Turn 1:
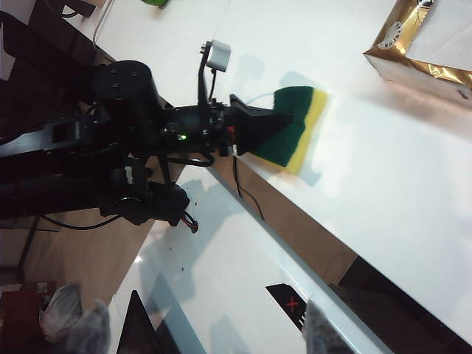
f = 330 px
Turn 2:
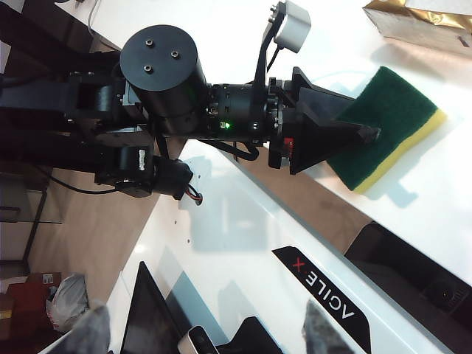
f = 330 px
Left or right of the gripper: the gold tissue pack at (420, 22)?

Right.

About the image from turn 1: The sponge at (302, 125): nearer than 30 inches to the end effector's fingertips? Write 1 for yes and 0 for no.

1

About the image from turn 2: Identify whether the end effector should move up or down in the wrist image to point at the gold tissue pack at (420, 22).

Up.

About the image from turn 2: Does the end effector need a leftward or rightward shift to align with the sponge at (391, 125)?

Right.

